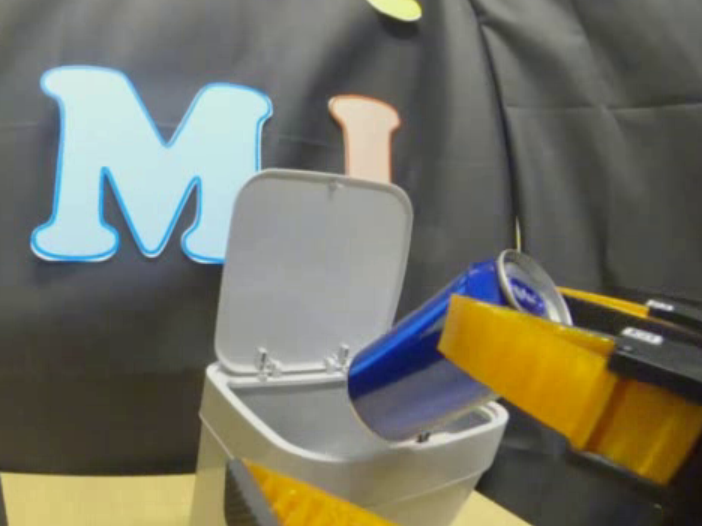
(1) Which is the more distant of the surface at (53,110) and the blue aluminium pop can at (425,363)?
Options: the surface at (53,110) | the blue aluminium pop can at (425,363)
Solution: the surface at (53,110)
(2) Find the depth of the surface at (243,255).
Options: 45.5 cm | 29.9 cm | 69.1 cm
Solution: 45.5 cm
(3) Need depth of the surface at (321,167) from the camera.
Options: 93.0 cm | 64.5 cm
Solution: 93.0 cm
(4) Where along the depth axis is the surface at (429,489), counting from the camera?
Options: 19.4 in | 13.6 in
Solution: 13.6 in
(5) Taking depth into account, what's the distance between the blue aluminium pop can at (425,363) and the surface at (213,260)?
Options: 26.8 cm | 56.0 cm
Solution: 56.0 cm
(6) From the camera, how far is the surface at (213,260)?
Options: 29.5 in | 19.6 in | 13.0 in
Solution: 29.5 in
